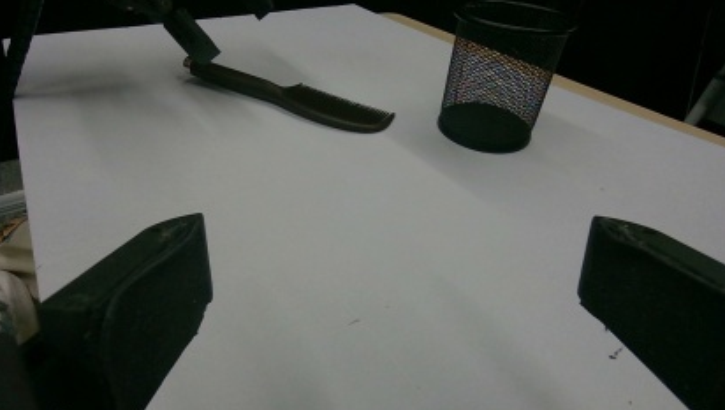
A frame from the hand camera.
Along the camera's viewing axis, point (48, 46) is 17.7 inches out.
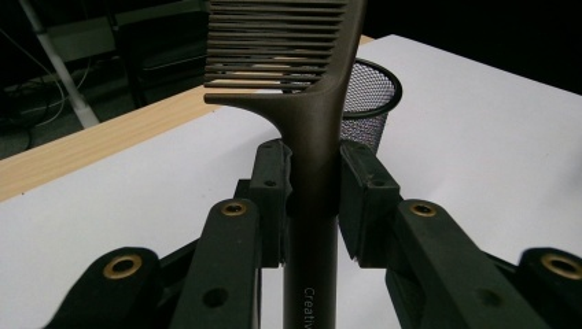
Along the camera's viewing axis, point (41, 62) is 53.4 inches out.
